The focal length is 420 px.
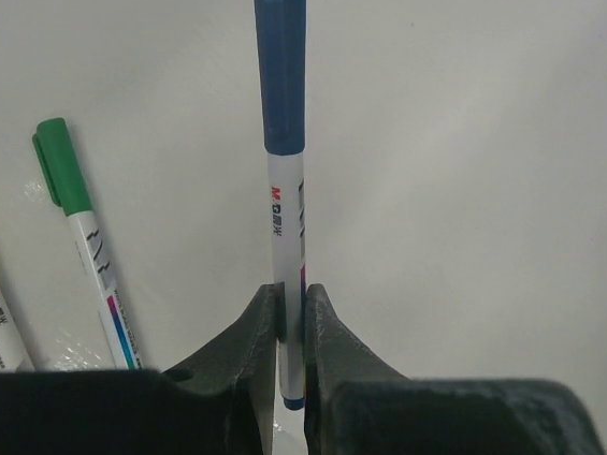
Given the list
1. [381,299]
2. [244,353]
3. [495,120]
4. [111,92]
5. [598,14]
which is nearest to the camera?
[244,353]

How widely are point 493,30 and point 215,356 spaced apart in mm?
301

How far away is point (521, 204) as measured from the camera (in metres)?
0.274

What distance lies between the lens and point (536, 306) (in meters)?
0.266

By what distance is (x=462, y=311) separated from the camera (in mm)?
246

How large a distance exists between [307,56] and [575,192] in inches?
8.47

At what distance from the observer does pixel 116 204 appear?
0.625ft

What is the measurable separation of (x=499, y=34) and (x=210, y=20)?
0.664 feet

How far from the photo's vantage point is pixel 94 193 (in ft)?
0.616

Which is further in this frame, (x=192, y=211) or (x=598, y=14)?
(x=598, y=14)

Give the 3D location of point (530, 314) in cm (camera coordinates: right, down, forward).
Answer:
(14.6, 5.6, 26.4)

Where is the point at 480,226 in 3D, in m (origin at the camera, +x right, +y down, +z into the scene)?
(0.112, 0.000, 0.259)

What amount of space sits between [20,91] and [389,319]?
0.681 ft

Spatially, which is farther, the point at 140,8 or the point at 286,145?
the point at 140,8

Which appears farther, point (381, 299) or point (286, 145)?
point (381, 299)

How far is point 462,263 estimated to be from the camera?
0.822ft

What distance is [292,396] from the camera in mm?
144

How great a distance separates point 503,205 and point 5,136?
0.895 ft

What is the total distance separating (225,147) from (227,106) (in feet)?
0.071

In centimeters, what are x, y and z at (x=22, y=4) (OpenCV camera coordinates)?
(-12.6, -10.0, 18.8)

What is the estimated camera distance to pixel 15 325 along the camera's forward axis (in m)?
0.168

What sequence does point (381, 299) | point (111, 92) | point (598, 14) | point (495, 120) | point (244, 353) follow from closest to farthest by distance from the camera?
point (244, 353) → point (111, 92) → point (381, 299) → point (495, 120) → point (598, 14)

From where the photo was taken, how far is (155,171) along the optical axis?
7.79 inches
